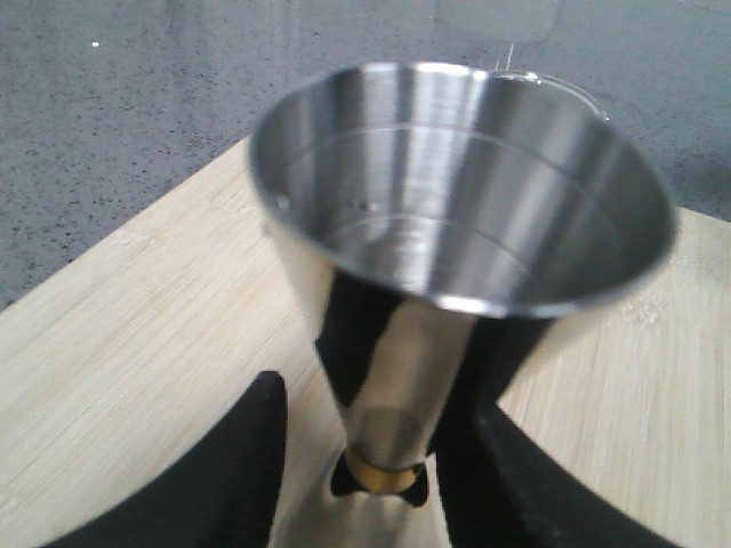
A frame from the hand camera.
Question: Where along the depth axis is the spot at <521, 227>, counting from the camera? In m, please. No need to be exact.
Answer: ~0.08 meters

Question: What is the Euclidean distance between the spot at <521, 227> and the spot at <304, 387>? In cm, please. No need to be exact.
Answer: ~11 centimeters

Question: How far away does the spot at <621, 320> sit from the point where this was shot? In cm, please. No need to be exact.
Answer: ~21 centimeters

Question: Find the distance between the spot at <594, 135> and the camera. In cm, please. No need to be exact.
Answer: ~7 centimeters

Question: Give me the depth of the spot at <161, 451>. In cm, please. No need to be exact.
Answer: ~15 centimeters

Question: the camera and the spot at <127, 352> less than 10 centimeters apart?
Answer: no

